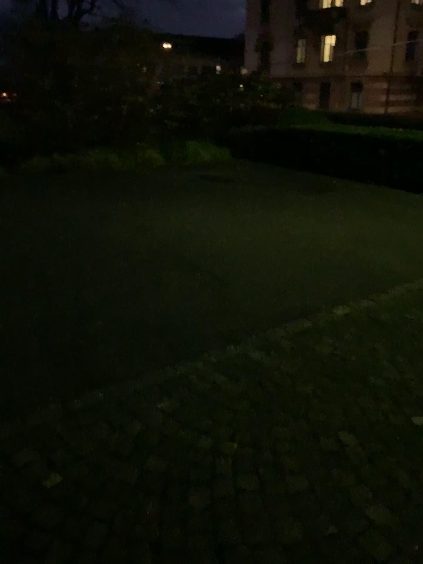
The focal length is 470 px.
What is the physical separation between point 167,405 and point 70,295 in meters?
1.46

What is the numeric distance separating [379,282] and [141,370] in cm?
211

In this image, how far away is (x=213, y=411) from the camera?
2182 mm

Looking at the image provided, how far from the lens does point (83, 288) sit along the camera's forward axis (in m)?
3.48

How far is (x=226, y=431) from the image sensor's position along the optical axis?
6.70 feet

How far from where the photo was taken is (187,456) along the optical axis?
1.90 metres

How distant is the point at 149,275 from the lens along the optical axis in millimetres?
3764

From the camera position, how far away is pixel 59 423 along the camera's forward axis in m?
2.08

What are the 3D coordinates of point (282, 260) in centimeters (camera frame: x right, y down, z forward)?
(63, -14, 414)

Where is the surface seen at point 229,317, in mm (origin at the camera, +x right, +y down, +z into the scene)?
(122, 272, 3102)

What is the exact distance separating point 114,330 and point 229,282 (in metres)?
1.10

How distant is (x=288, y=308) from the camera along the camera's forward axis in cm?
324

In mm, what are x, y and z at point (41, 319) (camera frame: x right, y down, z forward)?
(-1071, 277, 3000)

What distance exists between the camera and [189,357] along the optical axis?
263 centimetres

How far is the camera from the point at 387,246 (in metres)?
4.55
